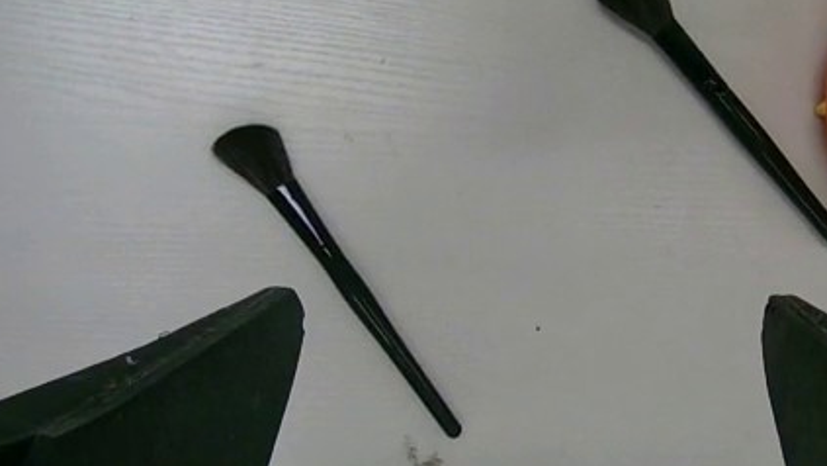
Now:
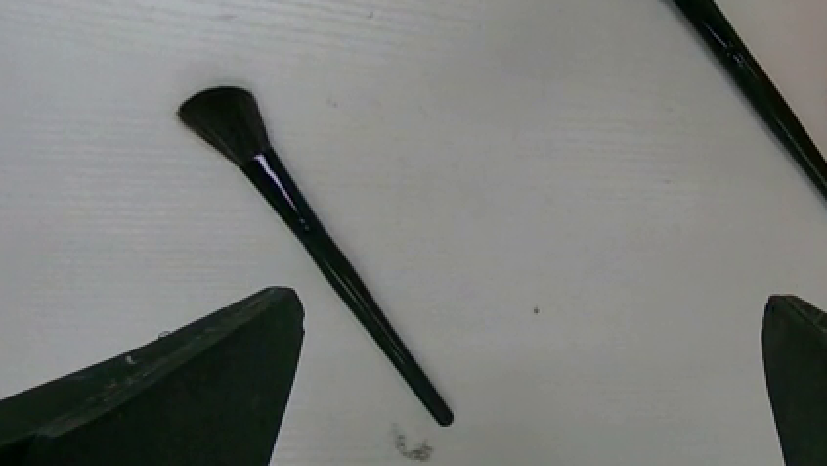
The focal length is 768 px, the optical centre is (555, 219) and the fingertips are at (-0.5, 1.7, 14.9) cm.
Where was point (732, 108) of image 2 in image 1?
[716, 139]
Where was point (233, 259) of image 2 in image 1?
[260, 280]
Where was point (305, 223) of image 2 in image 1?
[325, 247]
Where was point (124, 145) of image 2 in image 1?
[164, 178]
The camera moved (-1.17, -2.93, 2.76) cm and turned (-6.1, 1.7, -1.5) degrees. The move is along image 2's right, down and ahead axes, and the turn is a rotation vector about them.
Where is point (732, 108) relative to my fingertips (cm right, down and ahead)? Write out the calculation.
In image 1: (716, 139)
Lens distortion: small
Without the rotation = (716, 139) rotated by (6.1, -1.7, 1.5) degrees = (698, 60)
Disparity in y = 60 - 108 = -48 px
Pixels from centre = 60 - 219 = -159 px
Depth = (focal length · move down - pixels from centre · move ahead) / disparity = (768 · (-2.93) - (-159) · 2.76) / (-48) = (-2250.24 - (-438.84)) / (-48) = -1811.4 / (-48) = 37.7 cm
Right of the camera = (x - centre x) · depth / focal length = (732 - 555) · 37.7 / 768 = 8.7 cm
Down from the camera = (y - centre y) · depth / focal length = (108 - 219) · 37.7 / 768 = -5.4 cm
Offset = (right, down, depth) - fingertips = (8.7, -5.4, 37.7) - (-0.5, 1.7, 14.9) = (9.2, -7.1, 22.8) cm
Is that point where the fingertips would close? no
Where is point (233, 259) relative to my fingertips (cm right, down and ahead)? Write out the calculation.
In image 1: (260, 280)
Lens distortion: small
Without the rotation = (260, 280) rotated by (6.1, -1.7, 1.5) degrees = (234, 190)
Disparity in y = 190 - 259 = -69 px
Pixels from centre = 190 - 219 = -29 px
Depth = (focal length · move down - pixels from centre · move ahead) / disparity = (768 · (-2.93) - (-29) · 2.76) / (-69) = (-2250.24 - (-80.04)) / (-69) = -2170.2 / (-69) = 31.5 cm
Right of the camera ≈ -13.3 cm
Down from the camera ≈ 1.7 cm
Offset = (right, down, depth) - fingertips = (-13.3, 1.7, 31.5) - (-0.5, 1.7, 14.9) = (-12.8, 0.0, 16.6) cm
Is that point where the fingertips would close? no
